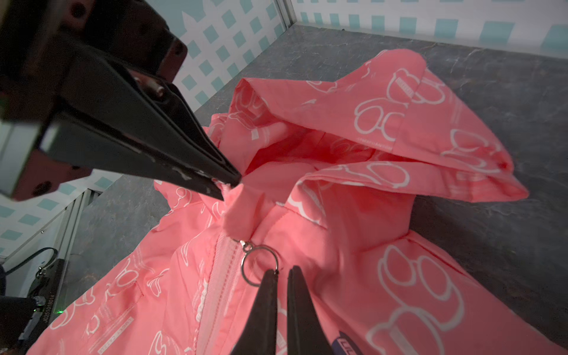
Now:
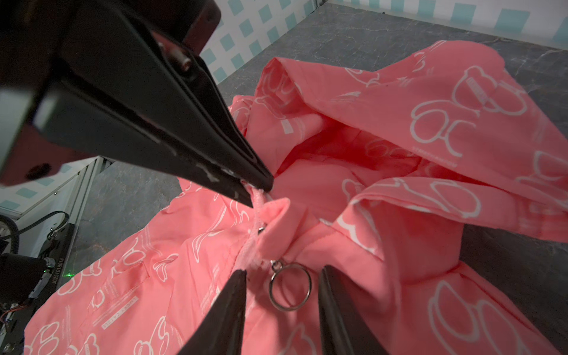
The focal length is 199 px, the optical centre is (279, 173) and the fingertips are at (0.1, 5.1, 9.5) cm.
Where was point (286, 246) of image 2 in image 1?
[251, 228]
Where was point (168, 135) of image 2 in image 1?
[147, 147]
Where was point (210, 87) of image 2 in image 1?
[182, 107]
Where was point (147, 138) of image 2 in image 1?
[130, 150]
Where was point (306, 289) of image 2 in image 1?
[275, 267]
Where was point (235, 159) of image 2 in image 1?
[205, 161]
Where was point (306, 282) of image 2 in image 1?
[274, 260]
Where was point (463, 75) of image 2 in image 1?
[392, 76]
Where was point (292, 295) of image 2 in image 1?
[264, 273]
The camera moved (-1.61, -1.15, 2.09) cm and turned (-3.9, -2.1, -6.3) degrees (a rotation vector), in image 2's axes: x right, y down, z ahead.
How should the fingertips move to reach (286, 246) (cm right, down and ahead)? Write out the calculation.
In image 1: (251, 228)
Lens distortion: small
Without the rotation = (251, 228) rotated by (3.9, 2.1, 6.3) degrees = (254, 211)
Disparity in y = 211 - 246 = -35 px
Pixels from centre = 211 - 173 = 38 px
Depth = (focal length × move down - pixels from centre × move ahead) / disparity = (199 × (-1.15) - 38 × 2.09) / (-35) = (-228.85 - 79.42) / (-35) = -308.27 / (-35) = 8.8 cm
Right of the camera ≈ 0.3 cm
Down from the camera ≈ 3.0 cm
From the fingertips = (right, down, depth) - fingertips = (0.3, 3.0, 8.8) - (0.1, 5.1, 9.5) = (0.2, -2.1, -0.7) cm
Between the fingers? no
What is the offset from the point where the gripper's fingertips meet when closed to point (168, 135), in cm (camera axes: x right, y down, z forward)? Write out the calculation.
In image 1: (147, 147)
Lens distortion: small
Without the rotation = (147, 147) rotated by (3.9, 2.1, 6.3) degrees = (160, 120)
Disparity in y = 120 - 135 = -15 px
Pixels from centre = 120 - 173 = -53 px
Depth = (focal length × move down - pixels from centre × move ahead) / disparity = (199 × (-1.15) - (-53) × 2.09) / (-15) = (-228.85 - (-110.77)) / (-15) = -118.08 / (-15) = 7.9 cm
Right of the camera = (x - centre x) × depth / focal length = (168 - 279) × 7.9 / 199 = -4.4 cm
Down from the camera = (y - centre y) × depth / focal length = (135 - 173) × 7.9 / 199 = -1.5 cm
From the fingertips = (right, down, depth) - fingertips = (-4.4, -1.5, 7.9) - (0.1, 5.1, 9.5) = (-4.5, -6.6, -1.6) cm
Between the fingers? no
